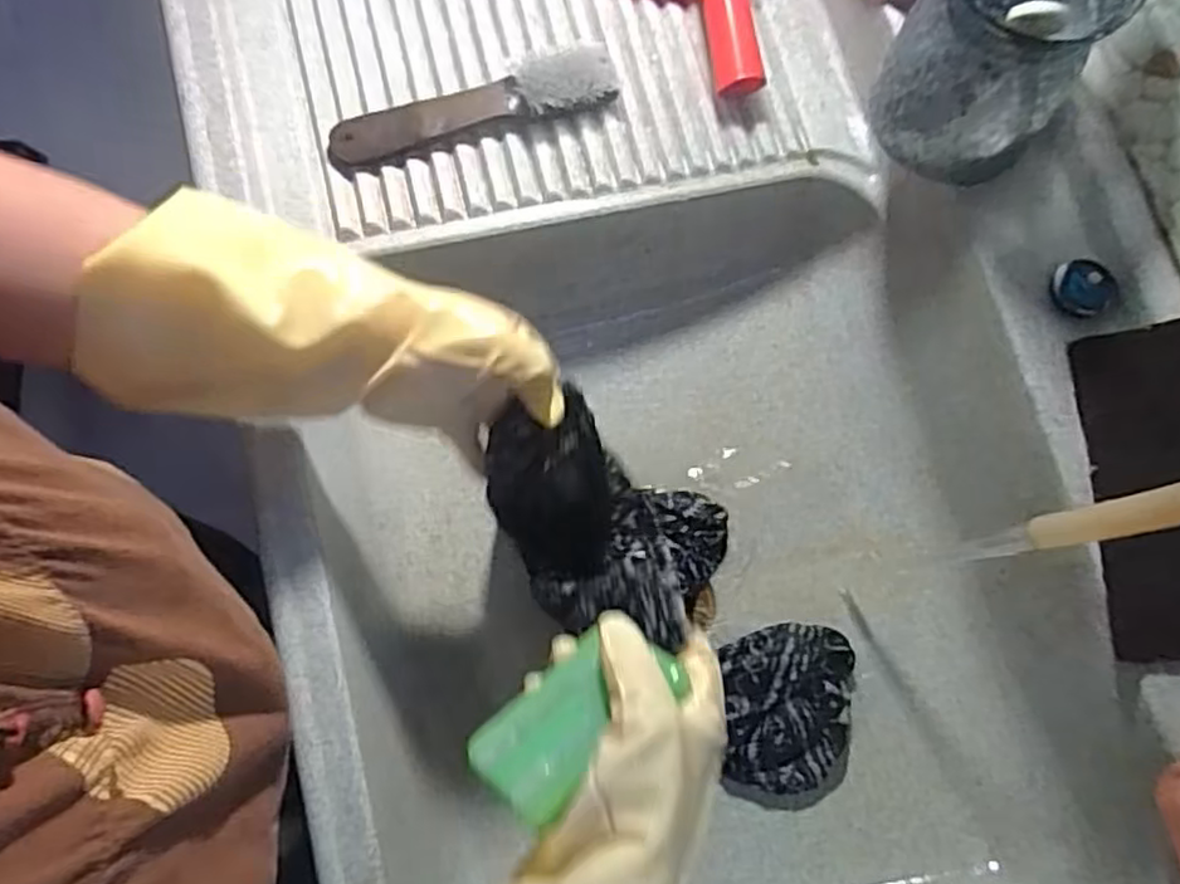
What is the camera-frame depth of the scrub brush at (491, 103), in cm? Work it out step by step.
Edges: (327, 149), (614, 68)
Physical size across the view ≈ 21.2 cm
Size in the image = √((614 − 327)² + (149 − 68)²) = 298 px
Focal length ≈ 810 px
Distance = focal length × physical size ÷ size in the image = 810 × 21.2 ÷ 298 = 57.6 cm
